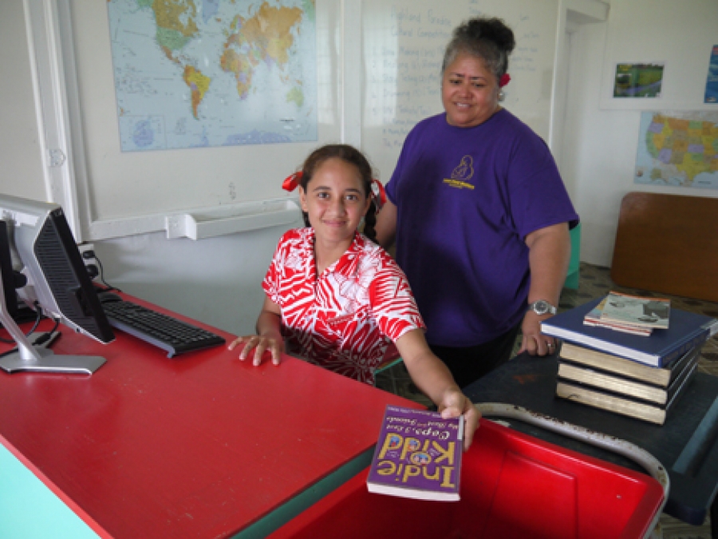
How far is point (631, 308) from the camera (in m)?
1.190
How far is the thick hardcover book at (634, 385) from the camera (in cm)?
111.1
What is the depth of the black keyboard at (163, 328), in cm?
141.2
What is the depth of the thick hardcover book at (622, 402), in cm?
111.7
